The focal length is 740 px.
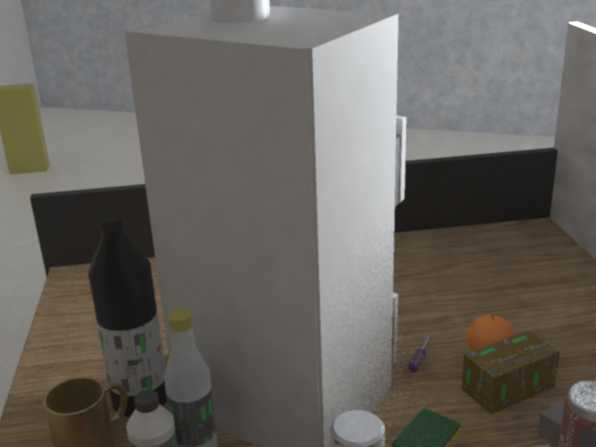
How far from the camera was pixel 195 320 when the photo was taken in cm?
101.8

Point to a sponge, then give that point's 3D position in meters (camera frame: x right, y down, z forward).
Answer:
(426, 439), at (0.174, 0.294, 1.010)

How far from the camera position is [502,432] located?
1059mm

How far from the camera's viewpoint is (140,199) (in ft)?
4.992

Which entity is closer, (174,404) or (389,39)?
(389,39)

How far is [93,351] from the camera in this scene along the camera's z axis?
1.276 m

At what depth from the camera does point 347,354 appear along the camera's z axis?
988 mm

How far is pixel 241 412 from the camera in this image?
3.422 ft

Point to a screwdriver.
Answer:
(418,356)

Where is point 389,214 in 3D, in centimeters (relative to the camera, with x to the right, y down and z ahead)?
(12.6, -1.2, 101.4)

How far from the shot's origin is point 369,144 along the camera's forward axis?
0.914 meters

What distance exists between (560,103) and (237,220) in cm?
96.3

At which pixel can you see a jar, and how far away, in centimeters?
[591, 425], 87.1 centimeters

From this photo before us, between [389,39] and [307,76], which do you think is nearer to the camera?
[307,76]

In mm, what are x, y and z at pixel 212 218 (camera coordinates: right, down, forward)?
(-106, -6, 923)

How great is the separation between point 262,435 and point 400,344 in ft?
1.081

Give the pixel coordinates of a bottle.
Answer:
(152,433)

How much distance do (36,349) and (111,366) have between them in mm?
272

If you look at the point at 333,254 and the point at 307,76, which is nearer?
the point at 307,76

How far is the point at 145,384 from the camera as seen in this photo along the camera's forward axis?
43.30 inches

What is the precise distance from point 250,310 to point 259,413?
0.548ft
